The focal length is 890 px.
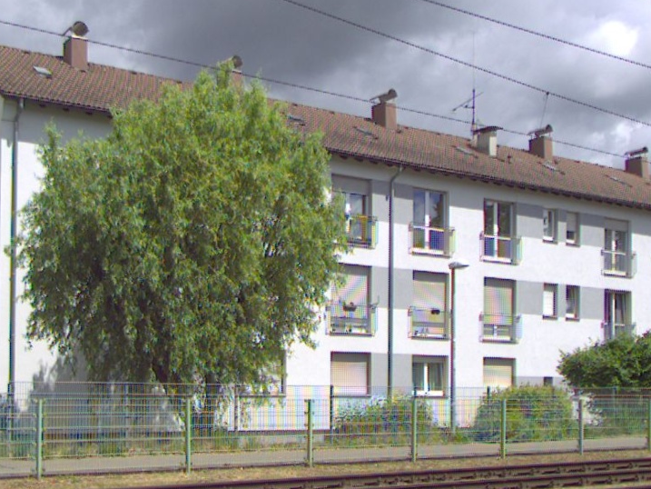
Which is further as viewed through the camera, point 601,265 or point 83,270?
point 601,265

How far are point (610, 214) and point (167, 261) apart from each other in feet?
81.3

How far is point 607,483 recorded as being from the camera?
13.2 meters

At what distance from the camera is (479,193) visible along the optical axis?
34394 millimetres

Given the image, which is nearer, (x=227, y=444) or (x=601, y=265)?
(x=227, y=444)

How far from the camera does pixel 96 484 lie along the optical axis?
11270mm

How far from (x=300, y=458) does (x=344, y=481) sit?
3359mm

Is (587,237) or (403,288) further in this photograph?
(587,237)

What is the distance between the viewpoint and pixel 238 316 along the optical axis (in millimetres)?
20311

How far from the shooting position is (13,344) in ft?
73.3

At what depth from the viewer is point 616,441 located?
70.0ft

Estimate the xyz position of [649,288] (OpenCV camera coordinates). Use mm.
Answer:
(13063, 1890, 39915)

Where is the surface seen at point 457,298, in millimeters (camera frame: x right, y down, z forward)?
(4515, 1893, 32889)

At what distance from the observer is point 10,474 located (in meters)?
11.8

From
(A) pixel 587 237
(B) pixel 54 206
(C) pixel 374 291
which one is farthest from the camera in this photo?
(A) pixel 587 237

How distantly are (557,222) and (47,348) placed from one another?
2118cm

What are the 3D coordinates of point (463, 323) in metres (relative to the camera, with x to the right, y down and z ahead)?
(4.73, 2.71, 32.90)

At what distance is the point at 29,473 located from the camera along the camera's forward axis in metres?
12.0

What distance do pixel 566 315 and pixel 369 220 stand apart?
10205mm

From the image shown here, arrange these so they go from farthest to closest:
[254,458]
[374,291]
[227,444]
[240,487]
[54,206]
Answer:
[374,291], [54,206], [227,444], [254,458], [240,487]

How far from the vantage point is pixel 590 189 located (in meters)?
37.3

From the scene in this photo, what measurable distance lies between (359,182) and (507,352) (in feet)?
28.8

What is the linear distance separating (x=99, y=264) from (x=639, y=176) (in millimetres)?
32866
